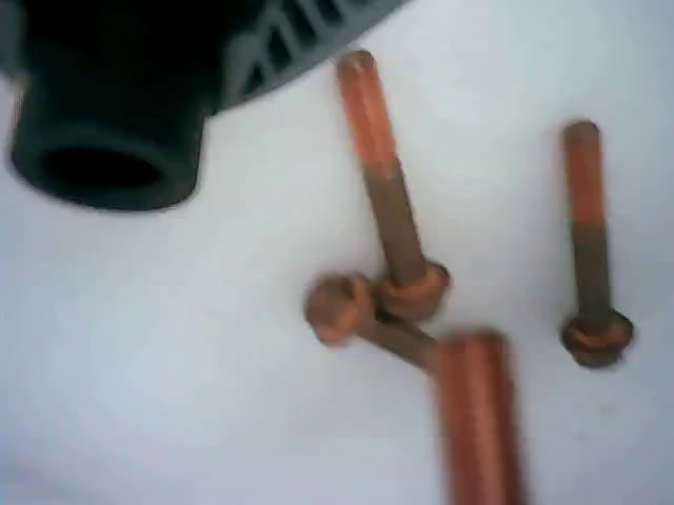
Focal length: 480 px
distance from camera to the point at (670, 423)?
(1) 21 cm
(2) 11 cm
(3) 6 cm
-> 1
